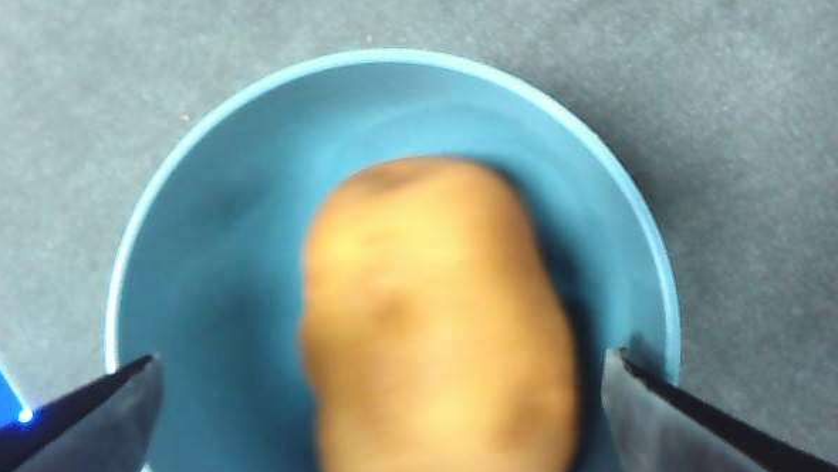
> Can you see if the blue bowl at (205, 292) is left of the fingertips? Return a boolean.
true
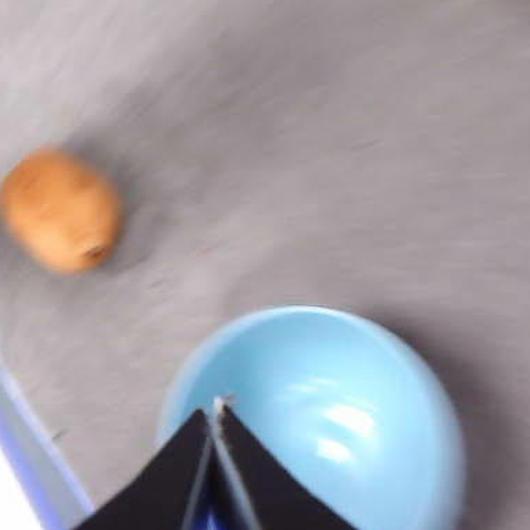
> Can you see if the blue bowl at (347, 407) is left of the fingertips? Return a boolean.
false
